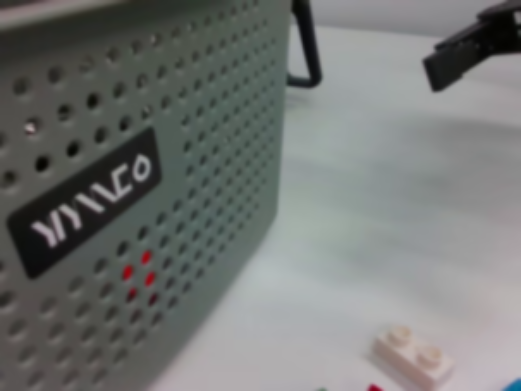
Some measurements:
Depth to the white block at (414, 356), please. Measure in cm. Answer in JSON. {"value_cm": 21.7}
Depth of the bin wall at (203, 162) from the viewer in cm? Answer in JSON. {"value_cm": 20.1}
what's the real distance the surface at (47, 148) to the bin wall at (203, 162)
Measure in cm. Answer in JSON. {"value_cm": 8.0}
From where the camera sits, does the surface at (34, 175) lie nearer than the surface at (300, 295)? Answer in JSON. {"value": true}
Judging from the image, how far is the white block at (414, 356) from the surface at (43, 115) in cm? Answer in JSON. {"value_cm": 17.7}
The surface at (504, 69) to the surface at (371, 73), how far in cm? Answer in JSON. {"value_cm": 15.6}
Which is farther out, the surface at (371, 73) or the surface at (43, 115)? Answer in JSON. {"value": "surface at (371, 73)"}
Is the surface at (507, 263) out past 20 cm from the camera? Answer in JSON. {"value": true}
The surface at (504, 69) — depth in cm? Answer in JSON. {"value_cm": 58.3}
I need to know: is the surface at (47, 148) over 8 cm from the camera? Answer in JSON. {"value": true}
